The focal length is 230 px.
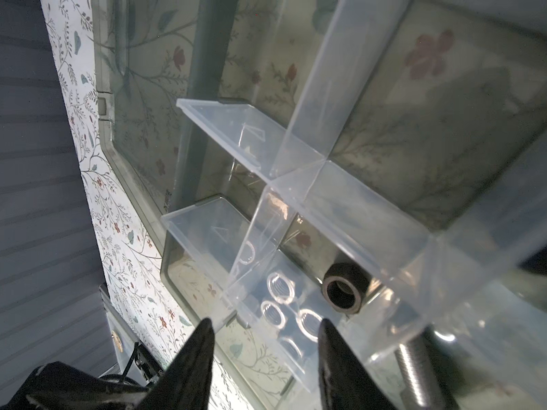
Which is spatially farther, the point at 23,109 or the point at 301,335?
the point at 23,109

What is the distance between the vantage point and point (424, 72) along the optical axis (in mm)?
97

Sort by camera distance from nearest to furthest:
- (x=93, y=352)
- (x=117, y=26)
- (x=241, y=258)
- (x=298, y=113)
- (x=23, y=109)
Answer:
(x=298, y=113) → (x=241, y=258) → (x=117, y=26) → (x=23, y=109) → (x=93, y=352)

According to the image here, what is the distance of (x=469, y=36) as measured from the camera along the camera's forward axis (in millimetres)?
87

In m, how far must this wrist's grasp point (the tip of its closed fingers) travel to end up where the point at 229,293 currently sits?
0.038

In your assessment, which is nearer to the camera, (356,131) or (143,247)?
(356,131)

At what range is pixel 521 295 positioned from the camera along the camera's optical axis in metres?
0.097

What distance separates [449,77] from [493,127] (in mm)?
25

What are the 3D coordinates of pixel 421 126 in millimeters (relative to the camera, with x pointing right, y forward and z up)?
(65, 103, 33)

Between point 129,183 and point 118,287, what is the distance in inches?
12.21

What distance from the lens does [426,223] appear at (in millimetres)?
112

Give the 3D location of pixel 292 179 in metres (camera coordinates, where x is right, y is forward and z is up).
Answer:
(0.007, 0.093, 0.010)

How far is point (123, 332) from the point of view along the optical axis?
1.781 ft

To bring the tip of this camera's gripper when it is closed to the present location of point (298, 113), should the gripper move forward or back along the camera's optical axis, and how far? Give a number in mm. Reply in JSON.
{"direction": "back", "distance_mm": 22}

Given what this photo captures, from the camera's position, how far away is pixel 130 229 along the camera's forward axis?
1.125 feet

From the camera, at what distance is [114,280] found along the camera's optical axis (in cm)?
47.4

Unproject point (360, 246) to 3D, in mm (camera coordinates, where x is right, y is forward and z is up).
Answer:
(28, 77, -13)

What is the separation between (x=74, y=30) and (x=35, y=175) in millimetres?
297

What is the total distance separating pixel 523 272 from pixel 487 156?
0.046 m

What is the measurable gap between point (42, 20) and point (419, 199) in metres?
0.616

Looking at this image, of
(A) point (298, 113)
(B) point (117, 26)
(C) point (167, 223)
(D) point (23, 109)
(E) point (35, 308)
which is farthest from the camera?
(E) point (35, 308)

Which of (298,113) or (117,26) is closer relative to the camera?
(298,113)

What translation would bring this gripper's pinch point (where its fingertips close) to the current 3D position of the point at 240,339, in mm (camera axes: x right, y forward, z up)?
(-31, 147, -83)

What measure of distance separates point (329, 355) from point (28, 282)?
0.664m

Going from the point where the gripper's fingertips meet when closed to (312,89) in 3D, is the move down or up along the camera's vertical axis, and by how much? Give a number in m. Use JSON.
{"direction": "up", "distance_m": 0.082}

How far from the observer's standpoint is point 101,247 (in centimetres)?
46.1

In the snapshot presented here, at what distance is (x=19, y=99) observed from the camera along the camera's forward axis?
38.1 centimetres
